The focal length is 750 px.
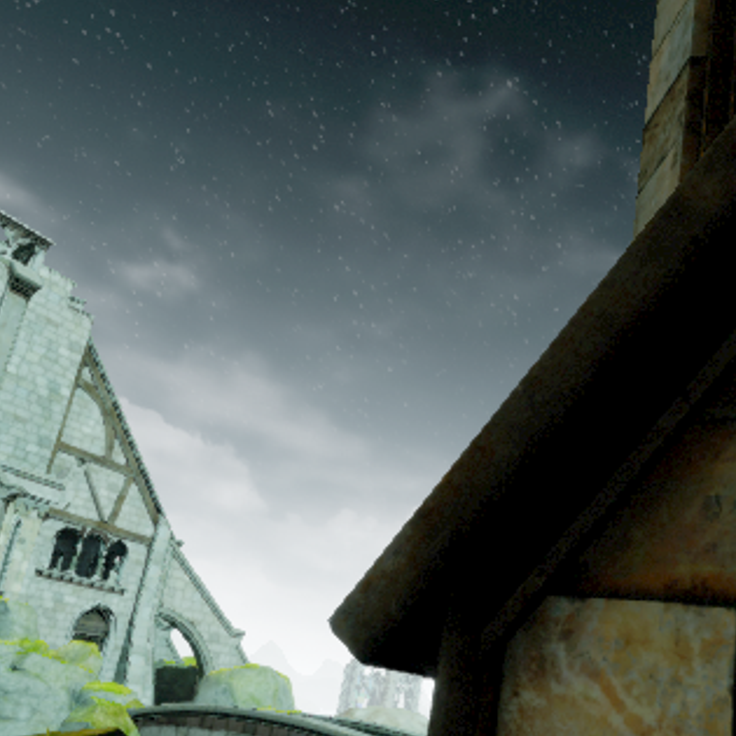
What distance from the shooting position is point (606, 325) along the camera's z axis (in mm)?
1183

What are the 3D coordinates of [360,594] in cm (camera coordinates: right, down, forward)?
(-1, 39, 125)

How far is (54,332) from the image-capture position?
95.2 ft

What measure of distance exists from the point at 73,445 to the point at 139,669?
28.5ft

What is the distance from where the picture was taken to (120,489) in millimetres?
30346

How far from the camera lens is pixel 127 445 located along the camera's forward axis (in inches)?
1215

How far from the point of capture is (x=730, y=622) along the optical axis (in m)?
0.93

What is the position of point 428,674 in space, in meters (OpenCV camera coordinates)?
(0.10, 0.51, 1.18)

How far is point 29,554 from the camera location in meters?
26.4

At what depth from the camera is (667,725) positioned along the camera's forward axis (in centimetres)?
92

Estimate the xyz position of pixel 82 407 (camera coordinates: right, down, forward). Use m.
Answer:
(-10.10, 1.84, 29.89)

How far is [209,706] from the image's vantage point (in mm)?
19682

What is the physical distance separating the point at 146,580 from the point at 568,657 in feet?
103

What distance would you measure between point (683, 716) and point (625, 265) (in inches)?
27.9

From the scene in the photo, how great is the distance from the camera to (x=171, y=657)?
35978 millimetres

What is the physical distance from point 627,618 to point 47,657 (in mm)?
24296

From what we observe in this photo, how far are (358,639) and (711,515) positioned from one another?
0.61 meters

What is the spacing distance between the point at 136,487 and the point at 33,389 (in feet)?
17.3
